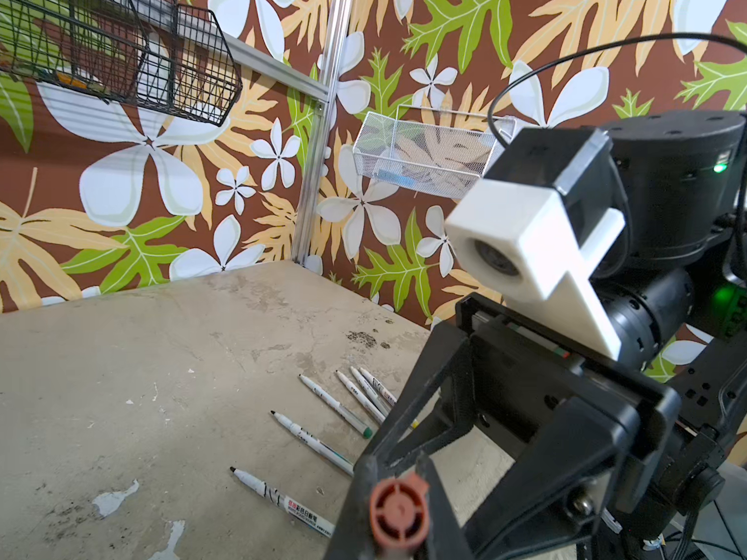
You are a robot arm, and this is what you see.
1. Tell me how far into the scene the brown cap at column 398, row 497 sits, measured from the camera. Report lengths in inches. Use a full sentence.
The brown cap at column 398, row 497 lies at roughly 2.6 inches from the camera.
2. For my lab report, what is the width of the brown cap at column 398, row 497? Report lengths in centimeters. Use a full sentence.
To fit around the brown cap at column 398, row 497, the fingers should spread 1.2 centimeters.
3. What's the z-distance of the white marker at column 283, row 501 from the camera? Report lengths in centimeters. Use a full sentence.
Looking through the camera, the white marker at column 283, row 501 is about 30.2 centimeters away.
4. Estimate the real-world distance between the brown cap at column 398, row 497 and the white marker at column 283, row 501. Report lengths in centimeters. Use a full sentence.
A straight line from the brown cap at column 398, row 497 to the white marker at column 283, row 501 would be 29.3 centimeters long.
